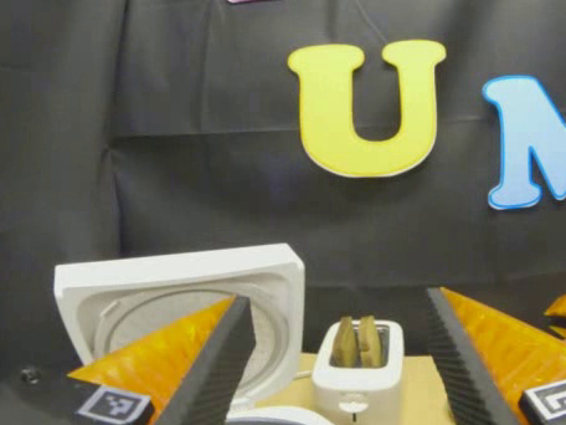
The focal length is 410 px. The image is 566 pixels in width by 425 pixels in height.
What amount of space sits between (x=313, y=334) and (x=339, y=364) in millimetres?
331

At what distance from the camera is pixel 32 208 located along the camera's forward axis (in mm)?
772

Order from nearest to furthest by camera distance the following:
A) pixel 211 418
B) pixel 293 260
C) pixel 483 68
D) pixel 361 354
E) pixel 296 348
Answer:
pixel 211 418 → pixel 293 260 → pixel 296 348 → pixel 361 354 → pixel 483 68

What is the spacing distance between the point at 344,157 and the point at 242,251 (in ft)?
1.684

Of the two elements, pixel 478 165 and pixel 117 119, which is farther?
pixel 117 119

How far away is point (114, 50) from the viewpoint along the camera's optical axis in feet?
3.137

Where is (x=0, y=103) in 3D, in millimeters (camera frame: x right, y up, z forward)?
(-619, 214, 667)

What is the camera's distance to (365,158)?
2.749 feet

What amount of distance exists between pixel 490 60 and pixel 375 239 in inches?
20.36

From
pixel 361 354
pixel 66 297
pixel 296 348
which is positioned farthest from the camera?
pixel 361 354

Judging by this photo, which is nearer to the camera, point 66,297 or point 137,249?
point 66,297

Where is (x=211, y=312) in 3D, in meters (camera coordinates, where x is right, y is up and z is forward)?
(-0.028, -0.045, 0.150)

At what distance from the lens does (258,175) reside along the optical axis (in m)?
0.909

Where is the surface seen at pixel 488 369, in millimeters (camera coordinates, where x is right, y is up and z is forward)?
(55, -55, 96)

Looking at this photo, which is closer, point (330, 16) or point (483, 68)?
point (483, 68)

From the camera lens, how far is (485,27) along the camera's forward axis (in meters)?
0.701

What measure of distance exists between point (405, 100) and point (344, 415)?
712 mm

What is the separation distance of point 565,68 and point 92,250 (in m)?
1.225

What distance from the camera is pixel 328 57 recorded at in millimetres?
837

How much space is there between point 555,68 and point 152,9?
1072 mm

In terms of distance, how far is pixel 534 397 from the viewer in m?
0.072

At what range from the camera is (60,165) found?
838 mm

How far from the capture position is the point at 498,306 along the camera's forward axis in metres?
0.781
